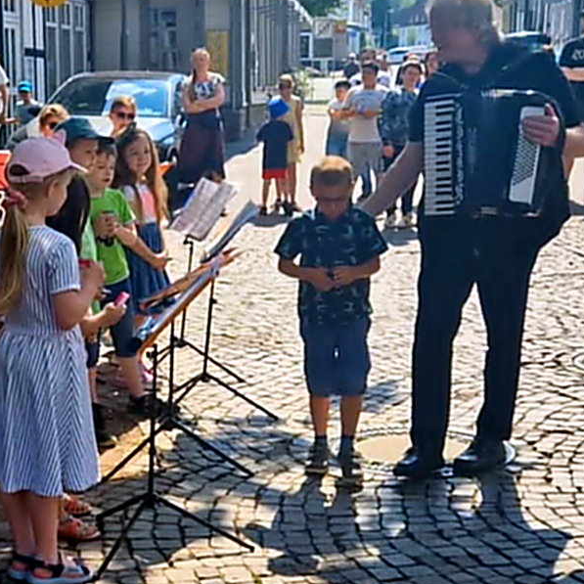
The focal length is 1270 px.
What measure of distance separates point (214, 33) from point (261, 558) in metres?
26.4

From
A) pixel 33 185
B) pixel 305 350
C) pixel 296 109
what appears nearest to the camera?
pixel 33 185

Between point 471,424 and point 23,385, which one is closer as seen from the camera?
point 23,385

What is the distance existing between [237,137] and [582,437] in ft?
74.1

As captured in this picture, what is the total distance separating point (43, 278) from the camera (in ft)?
14.1

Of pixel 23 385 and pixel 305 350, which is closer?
pixel 23 385

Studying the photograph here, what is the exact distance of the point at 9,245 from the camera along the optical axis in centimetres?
427

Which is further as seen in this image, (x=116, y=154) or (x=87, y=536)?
(x=116, y=154)

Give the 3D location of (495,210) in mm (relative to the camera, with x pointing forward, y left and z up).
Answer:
(5648, -905, 361)

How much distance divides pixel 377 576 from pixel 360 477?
1127 millimetres

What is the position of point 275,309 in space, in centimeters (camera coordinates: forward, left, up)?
(972, 13, -13)

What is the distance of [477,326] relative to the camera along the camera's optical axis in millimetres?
8925

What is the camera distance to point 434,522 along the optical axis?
530cm

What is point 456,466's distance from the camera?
589 centimetres

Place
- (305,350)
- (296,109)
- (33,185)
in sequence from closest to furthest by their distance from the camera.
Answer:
(33,185), (305,350), (296,109)

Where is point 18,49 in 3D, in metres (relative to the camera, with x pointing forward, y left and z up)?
(26.07, 5.64, 5.00)

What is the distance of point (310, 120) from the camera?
35.8 m

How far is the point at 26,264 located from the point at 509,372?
2.68 metres

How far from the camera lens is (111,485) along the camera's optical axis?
5685 millimetres

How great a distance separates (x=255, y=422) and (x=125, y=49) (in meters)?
23.6

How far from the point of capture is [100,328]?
495 centimetres

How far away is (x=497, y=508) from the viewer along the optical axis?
5451mm

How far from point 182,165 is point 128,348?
10.0 metres
